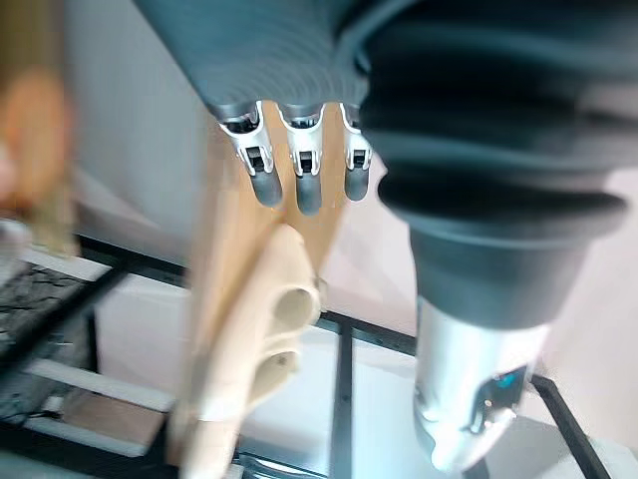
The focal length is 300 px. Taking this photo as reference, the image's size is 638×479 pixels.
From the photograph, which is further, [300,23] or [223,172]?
[223,172]

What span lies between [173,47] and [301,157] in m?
0.071

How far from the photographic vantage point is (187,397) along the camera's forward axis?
181mm

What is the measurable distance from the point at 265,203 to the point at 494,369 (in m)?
0.118

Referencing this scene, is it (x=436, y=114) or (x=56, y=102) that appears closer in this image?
(x=436, y=114)

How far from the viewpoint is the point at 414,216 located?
0.063 m

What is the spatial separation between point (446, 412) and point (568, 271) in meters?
0.052

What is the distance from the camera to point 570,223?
0.053 meters

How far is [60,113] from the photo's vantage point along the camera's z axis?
315 mm

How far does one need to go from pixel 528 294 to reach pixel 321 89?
0.065 metres

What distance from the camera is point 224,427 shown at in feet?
0.639

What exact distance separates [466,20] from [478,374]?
0.252 ft

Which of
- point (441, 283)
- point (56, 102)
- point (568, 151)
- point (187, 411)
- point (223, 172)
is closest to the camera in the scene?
point (568, 151)

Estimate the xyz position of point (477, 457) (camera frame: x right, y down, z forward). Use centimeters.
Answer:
(5.2, 7.3, 10.4)

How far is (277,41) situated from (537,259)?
0.066 meters

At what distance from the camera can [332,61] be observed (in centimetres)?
6.0

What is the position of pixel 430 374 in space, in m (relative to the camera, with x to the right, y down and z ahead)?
(0.030, 0.037, 0.087)

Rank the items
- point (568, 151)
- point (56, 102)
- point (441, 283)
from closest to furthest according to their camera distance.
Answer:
point (568, 151)
point (441, 283)
point (56, 102)

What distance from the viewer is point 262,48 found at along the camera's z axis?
0.061m

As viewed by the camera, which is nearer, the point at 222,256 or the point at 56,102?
the point at 222,256

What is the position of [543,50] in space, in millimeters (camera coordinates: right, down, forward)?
(29, -27, 40)

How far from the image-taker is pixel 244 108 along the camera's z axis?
3.45 inches

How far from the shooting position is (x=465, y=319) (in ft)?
0.234
